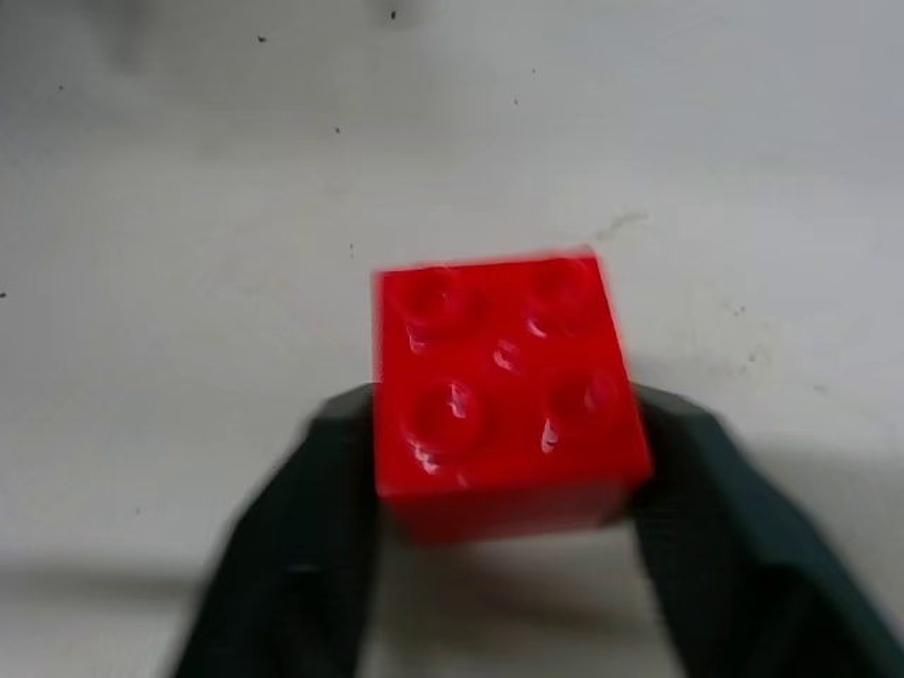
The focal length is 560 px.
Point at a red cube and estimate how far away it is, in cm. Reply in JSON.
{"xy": [510, 431], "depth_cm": 7.3}
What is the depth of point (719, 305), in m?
0.113
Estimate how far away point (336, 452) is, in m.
0.079
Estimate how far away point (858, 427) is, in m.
0.098
